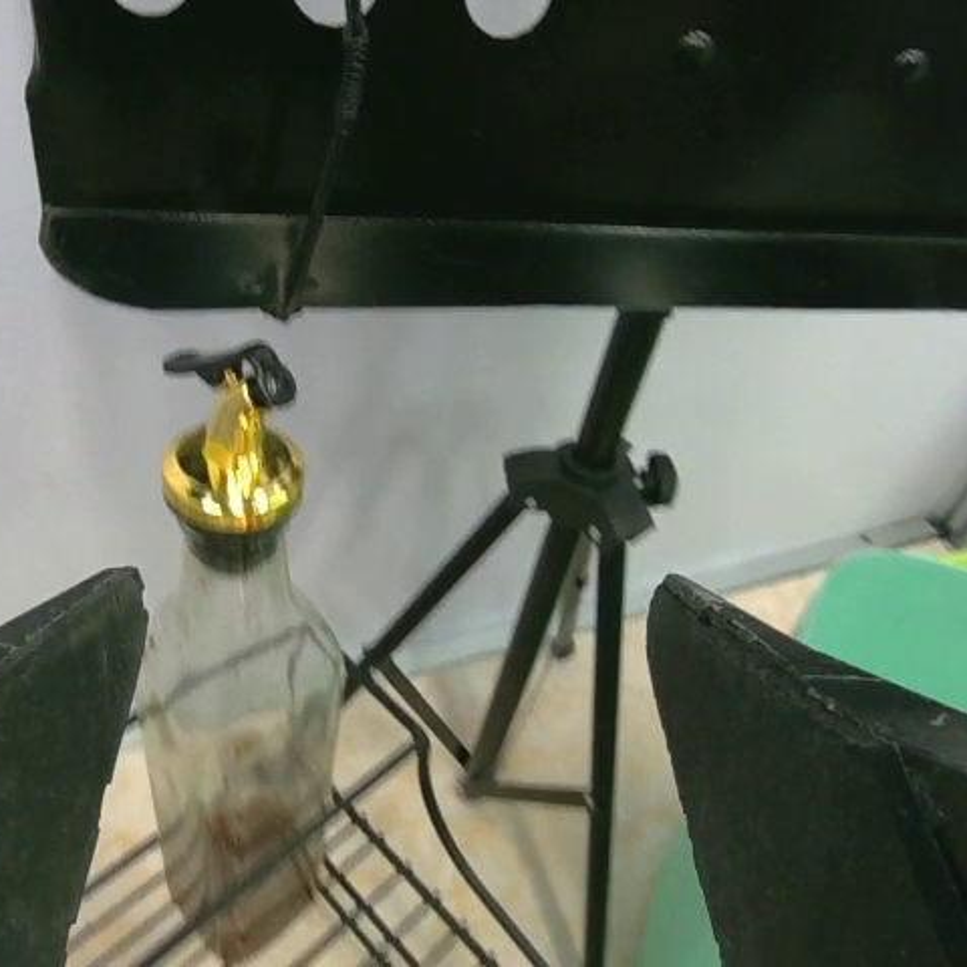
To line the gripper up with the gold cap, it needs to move 3.7 centimetres to the left.
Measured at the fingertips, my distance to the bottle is 12.4 centimetres.
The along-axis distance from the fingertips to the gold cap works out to 5.8 centimetres.
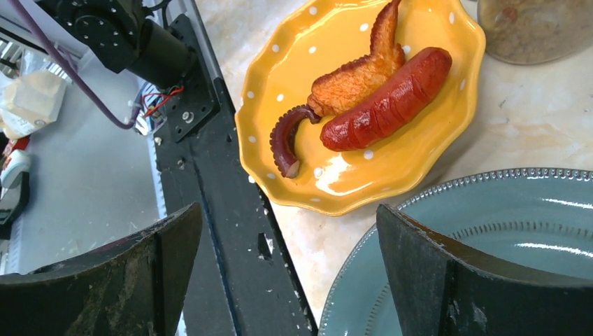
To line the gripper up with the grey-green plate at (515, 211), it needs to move 11.7 centimetres to the right.
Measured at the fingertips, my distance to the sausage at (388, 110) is 9.3 centimetres.
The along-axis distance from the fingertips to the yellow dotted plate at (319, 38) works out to 18.2 centimetres.
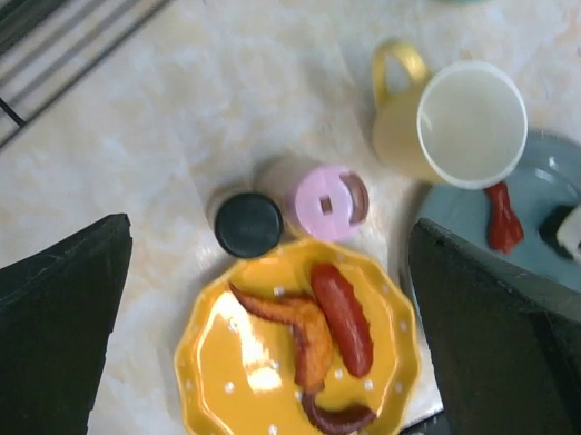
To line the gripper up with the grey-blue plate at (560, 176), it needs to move 26.4 centimetres to the right.
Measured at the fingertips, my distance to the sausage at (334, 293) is 23.3 centimetres.
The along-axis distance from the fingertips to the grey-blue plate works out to 18.9 centimetres.
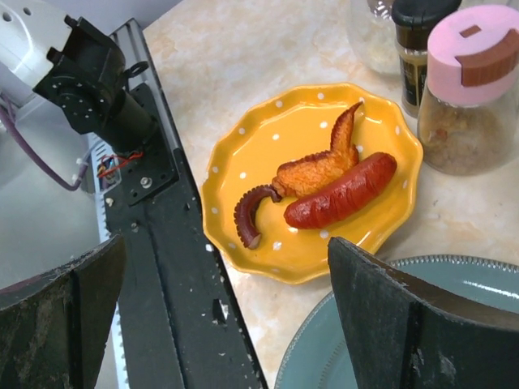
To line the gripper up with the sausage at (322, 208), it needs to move 7.1 centimetres to the right.
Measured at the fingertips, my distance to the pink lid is 18.1 centimetres.
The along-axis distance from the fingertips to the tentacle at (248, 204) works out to 11.8 centimetres.
